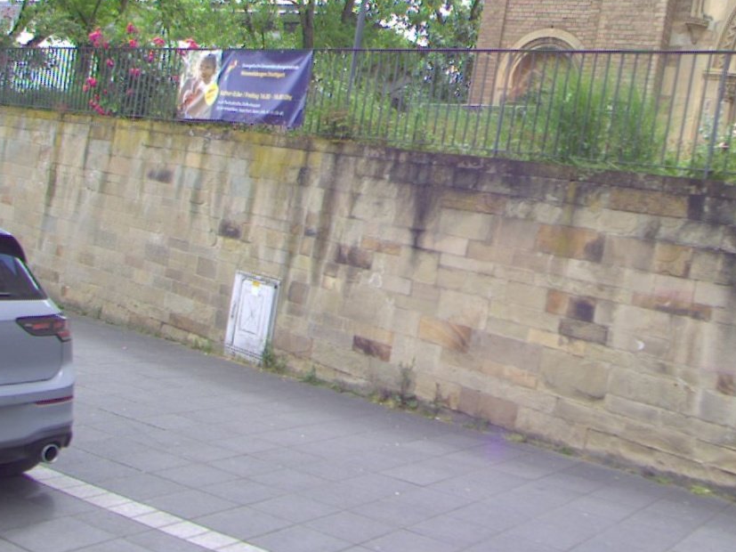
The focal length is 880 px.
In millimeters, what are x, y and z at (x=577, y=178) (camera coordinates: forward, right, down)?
(7138, 1738, -778)

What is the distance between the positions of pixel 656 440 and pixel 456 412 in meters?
1.97

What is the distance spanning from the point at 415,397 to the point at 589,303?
202 cm

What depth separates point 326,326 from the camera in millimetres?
9146

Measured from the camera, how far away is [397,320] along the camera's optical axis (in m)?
8.46

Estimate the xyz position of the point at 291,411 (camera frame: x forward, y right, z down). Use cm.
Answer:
(769, -64, 113)

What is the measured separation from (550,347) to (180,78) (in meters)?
7.31

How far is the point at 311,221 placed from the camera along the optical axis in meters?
9.43

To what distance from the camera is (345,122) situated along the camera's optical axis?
9.44 meters

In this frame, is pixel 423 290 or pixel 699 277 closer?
pixel 699 277

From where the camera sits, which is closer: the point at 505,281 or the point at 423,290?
the point at 505,281

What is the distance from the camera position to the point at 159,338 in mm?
11273

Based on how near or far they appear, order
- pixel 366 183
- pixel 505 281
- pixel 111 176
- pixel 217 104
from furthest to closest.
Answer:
pixel 111 176, pixel 217 104, pixel 366 183, pixel 505 281

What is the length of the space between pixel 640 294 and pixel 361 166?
3.39 metres

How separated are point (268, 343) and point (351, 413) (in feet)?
6.93

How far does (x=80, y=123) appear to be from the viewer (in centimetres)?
1309

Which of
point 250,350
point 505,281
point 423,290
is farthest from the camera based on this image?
point 250,350

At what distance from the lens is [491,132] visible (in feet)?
27.4

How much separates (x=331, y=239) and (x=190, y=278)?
8.30ft

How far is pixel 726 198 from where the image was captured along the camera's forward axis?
6.20m

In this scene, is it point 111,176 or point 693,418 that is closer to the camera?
point 693,418

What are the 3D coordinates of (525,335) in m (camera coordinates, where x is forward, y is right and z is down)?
(7.42, 1.36, 0.49)

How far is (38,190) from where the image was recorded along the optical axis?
13.8m
